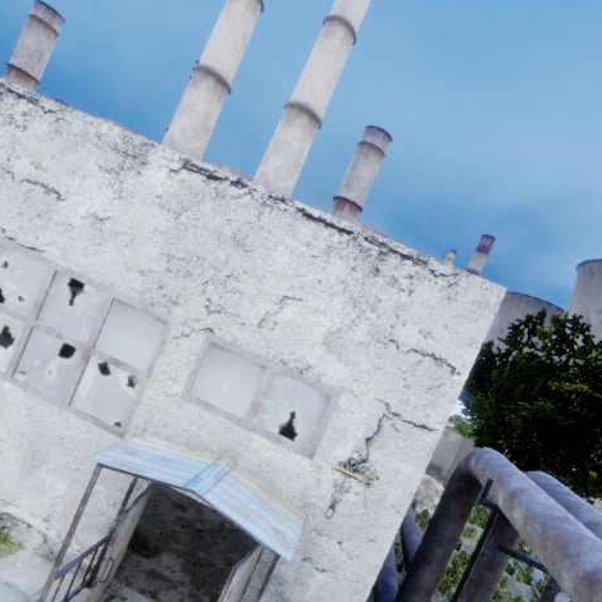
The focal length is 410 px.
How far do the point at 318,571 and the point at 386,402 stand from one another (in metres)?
3.23

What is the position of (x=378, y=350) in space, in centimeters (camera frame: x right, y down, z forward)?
(138, 89, 706)

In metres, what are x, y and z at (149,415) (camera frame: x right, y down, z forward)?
(-2.78, 2.16, 7.67)

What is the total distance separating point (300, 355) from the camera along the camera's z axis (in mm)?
7294

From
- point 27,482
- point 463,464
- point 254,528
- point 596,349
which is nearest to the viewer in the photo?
point 254,528

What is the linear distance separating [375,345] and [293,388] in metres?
19.1

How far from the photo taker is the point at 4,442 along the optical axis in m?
8.12

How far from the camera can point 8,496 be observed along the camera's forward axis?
7.99 m

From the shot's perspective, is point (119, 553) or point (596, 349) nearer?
point (119, 553)

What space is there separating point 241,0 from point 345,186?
48.2m

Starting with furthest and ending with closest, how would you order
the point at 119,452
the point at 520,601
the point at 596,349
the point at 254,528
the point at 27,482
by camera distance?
the point at 520,601 > the point at 596,349 > the point at 27,482 > the point at 119,452 > the point at 254,528

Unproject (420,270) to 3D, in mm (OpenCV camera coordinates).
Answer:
(2113, -497, 7079)

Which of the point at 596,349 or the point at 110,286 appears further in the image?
the point at 596,349

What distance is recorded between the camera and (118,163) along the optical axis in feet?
27.1

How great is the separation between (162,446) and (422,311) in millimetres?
5108

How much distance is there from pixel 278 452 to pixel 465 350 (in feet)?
12.3

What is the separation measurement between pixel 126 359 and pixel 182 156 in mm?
9313

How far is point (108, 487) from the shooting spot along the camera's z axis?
767 centimetres

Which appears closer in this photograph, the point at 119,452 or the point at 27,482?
the point at 119,452

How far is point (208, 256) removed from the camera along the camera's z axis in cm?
778

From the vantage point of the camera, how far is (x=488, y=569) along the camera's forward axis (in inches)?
265

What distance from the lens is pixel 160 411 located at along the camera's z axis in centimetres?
764

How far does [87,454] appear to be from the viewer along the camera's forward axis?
7803 millimetres
